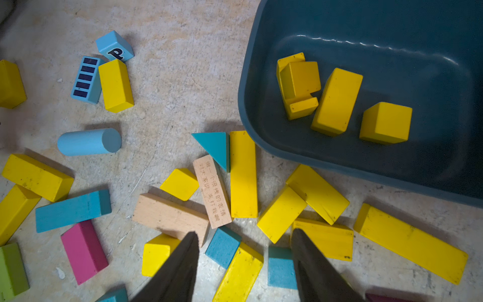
If the arm on the image's right takes whichever of the two is further right, which does it take, the tan block at 213,190 or the blue cube at 115,48?
the tan block
To push the blue cube at 115,48 off the nearer of the photo's left and right edges, which side of it do I poke, right or left?
right
